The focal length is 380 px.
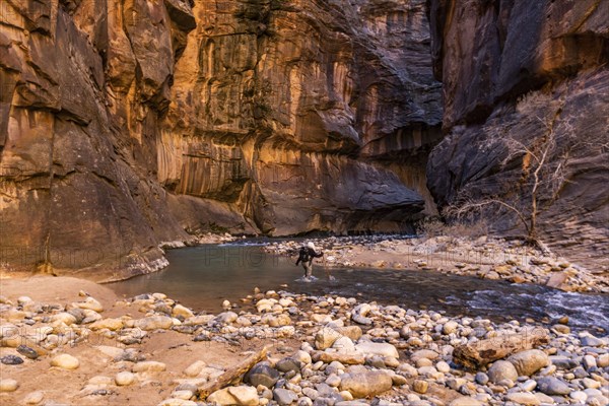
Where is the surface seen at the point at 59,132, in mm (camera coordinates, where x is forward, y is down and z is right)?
(10328, -1926, -6691)

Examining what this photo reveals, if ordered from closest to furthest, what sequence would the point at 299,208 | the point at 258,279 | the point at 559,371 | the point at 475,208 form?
the point at 559,371 → the point at 258,279 → the point at 475,208 → the point at 299,208

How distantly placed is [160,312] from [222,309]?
47.4 inches

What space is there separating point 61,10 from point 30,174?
5.92 m

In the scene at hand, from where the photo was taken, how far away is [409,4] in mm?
53375

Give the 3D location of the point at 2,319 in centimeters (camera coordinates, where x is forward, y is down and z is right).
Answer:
(555, 171, -443)

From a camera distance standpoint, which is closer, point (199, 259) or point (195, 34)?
point (199, 259)

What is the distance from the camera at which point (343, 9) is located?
41594 millimetres

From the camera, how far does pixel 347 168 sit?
143 ft

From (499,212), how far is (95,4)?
20034 mm

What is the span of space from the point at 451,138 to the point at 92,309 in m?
26.2

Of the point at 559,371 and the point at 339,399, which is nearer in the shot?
the point at 339,399

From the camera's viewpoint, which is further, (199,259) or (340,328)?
(199,259)

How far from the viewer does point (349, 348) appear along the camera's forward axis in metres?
4.95

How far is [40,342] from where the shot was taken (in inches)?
187

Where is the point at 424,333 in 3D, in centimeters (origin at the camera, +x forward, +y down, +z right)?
(614, 212, 195)

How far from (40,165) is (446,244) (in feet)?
49.2

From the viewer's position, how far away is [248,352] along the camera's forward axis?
5.03m

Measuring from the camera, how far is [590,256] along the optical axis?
1215 cm

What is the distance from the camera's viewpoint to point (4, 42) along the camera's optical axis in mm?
8977

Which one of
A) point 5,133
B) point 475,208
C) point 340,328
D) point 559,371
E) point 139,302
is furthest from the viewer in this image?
point 475,208

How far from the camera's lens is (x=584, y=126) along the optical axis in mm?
14531

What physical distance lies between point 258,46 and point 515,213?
27.8m
